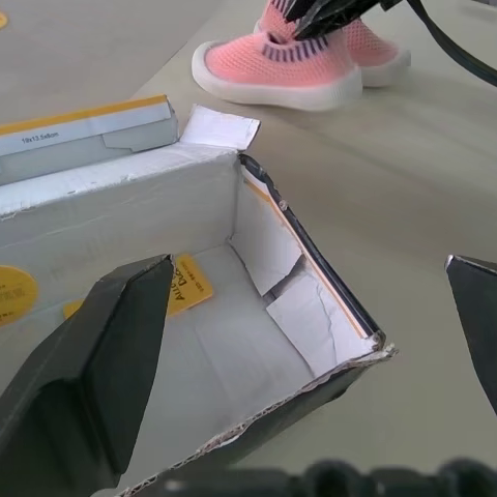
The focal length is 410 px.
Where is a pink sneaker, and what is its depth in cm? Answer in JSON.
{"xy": [312, 75], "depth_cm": 33.3}
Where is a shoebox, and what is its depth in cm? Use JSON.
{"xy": [268, 337], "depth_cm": 21.8}
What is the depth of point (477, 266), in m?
0.090
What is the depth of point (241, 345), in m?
0.213
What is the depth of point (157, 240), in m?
0.213
